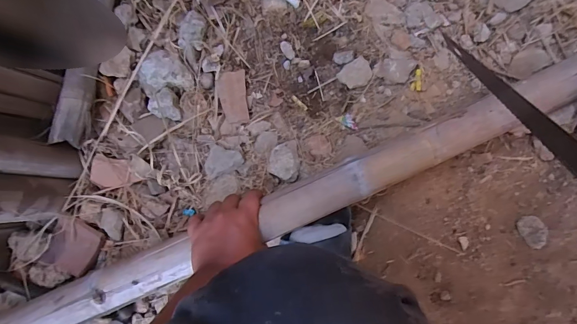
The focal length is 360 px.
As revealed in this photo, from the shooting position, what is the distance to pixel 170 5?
0.626 m

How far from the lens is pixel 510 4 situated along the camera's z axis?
1.888ft

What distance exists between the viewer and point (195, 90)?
2.041 ft

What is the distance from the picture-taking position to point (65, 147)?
1.969 feet

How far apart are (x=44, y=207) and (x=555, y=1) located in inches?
34.18

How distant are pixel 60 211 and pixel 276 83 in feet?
1.386

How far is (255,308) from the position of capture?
0.555ft

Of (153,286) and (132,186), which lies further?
(132,186)

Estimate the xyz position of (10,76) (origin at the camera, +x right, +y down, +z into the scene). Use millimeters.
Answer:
(-418, -129, 537)

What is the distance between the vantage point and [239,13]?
0.631 meters

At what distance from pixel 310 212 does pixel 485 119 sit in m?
0.261

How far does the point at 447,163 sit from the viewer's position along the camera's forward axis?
0.591 meters

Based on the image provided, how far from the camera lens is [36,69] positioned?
571 mm

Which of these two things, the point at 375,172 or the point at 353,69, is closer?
the point at 375,172

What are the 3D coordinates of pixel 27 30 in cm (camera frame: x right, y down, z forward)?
(-40.8, -20.6, 56.0)

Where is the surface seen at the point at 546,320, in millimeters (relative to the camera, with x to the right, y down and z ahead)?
(398, 245, 551)

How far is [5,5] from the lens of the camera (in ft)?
1.753

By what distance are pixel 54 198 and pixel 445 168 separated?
644mm

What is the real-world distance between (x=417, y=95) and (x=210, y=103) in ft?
1.154

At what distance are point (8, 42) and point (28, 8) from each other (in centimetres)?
6.4

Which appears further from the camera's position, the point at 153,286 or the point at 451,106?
the point at 451,106
